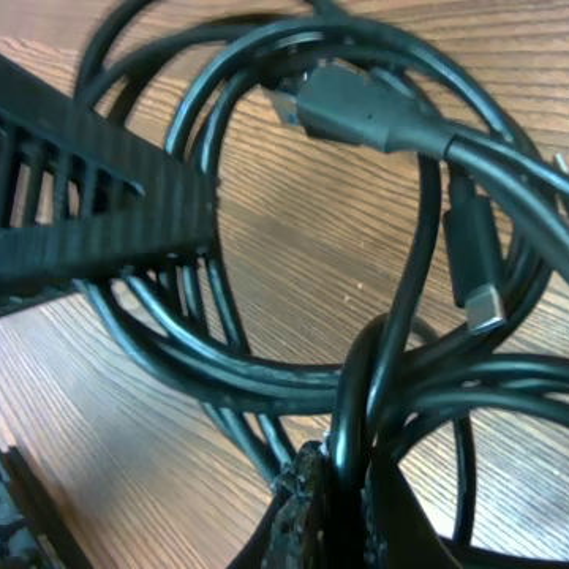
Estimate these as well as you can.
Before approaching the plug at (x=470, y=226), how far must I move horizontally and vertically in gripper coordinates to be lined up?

0.9 in to the right, then 1.5 in up

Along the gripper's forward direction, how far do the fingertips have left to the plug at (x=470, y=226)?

approximately 1.2 in

